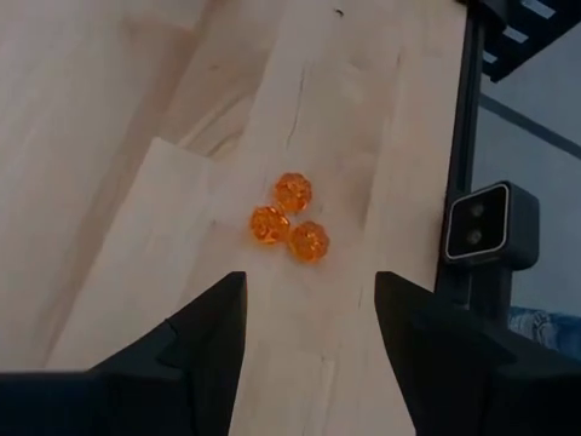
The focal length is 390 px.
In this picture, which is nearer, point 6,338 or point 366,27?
point 6,338

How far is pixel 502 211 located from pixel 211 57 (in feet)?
0.663

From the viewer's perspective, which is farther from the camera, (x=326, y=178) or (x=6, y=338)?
(x=326, y=178)

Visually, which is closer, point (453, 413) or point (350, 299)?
point (453, 413)

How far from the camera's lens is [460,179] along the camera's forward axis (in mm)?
296

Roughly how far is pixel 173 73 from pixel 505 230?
216 millimetres

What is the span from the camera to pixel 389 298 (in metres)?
0.094

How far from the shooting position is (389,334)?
0.316 ft

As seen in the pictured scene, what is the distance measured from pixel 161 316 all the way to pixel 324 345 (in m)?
0.091

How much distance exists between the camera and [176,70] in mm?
241

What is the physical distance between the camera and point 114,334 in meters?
0.187

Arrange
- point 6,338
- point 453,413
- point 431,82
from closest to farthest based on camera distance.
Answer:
1. point 453,413
2. point 6,338
3. point 431,82

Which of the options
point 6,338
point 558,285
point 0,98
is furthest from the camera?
point 558,285

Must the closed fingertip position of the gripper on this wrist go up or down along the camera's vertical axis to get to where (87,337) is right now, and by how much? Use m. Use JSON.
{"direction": "down", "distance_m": 0.037}

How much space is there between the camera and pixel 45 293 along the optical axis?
182mm

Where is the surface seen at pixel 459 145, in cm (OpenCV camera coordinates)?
(13.0, -5.6, 30.6)

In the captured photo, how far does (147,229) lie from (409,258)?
165 mm

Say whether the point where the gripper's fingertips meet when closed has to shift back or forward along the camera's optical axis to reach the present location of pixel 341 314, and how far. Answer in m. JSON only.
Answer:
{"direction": "forward", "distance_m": 0.122}

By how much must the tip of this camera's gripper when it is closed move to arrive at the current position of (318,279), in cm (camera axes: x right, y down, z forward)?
(1.0, 1.6, 12.3)

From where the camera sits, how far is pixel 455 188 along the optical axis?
29.1 centimetres

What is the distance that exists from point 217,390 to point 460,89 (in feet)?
1.068

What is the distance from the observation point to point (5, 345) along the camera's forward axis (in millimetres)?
171

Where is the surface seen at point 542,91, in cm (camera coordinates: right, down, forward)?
(118.9, -59.6, 186.9)

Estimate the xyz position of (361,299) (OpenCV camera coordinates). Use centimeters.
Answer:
(4.3, 5.0, 23.8)

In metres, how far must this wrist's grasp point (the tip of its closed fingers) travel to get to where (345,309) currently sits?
0.130

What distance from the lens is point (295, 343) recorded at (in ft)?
0.711

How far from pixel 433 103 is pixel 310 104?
4.25 inches
